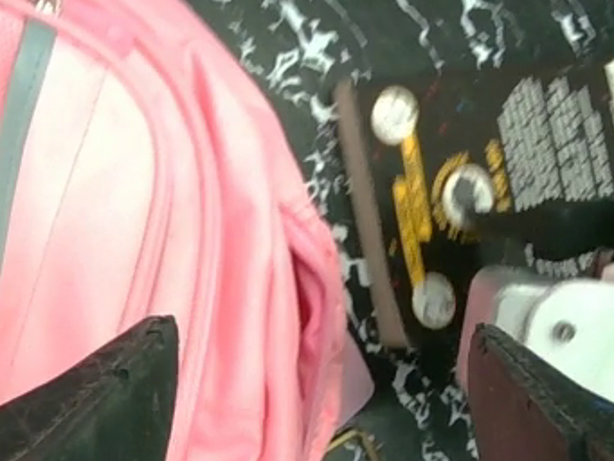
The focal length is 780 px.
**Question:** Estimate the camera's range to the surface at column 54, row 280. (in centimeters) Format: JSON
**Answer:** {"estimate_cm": 24.8}

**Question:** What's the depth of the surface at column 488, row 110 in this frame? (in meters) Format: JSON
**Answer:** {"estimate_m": 0.400}

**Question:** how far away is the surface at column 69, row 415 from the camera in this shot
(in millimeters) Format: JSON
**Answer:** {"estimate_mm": 96}

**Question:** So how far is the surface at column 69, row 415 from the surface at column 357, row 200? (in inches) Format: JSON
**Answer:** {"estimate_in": 11.4}

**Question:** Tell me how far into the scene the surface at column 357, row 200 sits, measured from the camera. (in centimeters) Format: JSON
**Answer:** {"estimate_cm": 37.7}

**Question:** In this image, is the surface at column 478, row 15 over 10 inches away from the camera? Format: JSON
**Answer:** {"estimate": true}

